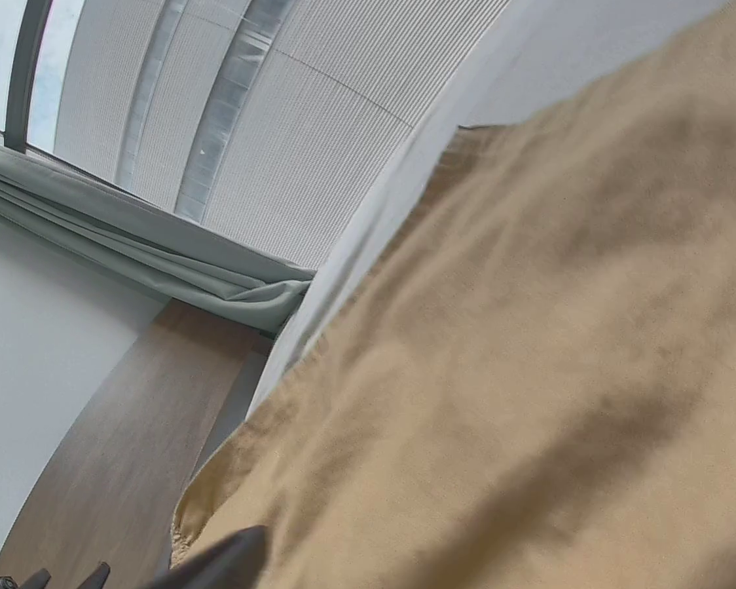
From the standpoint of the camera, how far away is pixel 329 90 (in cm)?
94.6

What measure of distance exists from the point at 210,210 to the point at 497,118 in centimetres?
115.2

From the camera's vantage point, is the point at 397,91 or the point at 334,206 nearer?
the point at 397,91

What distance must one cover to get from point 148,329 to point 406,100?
45.41 inches

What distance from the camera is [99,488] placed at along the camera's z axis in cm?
66.0

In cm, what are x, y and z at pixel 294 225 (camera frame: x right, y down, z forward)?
(-25.4, -24.3, 118.4)

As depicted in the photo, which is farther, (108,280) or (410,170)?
(108,280)

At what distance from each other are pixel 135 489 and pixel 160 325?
62.6 cm

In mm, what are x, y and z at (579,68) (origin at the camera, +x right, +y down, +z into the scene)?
(112, -129, 153)

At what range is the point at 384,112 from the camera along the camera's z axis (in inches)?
38.15

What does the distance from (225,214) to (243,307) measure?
338 millimetres

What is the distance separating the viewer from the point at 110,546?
0.565 meters

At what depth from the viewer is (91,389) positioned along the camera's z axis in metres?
0.878

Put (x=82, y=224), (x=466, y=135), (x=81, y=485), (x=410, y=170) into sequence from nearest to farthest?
(x=466, y=135), (x=410, y=170), (x=81, y=485), (x=82, y=224)

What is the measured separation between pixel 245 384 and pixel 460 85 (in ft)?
3.607

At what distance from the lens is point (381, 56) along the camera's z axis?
87.3 cm

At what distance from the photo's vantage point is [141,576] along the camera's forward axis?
1.779 ft

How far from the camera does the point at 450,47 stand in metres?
0.834

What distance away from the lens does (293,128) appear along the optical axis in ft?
3.331

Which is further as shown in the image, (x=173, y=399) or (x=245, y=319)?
(x=245, y=319)

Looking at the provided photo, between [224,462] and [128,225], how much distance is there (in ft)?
3.727

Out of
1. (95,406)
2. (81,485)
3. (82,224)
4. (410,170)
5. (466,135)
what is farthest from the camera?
(82,224)

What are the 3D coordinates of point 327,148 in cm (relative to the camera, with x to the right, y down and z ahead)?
(-12.7, -46.0, 104.7)
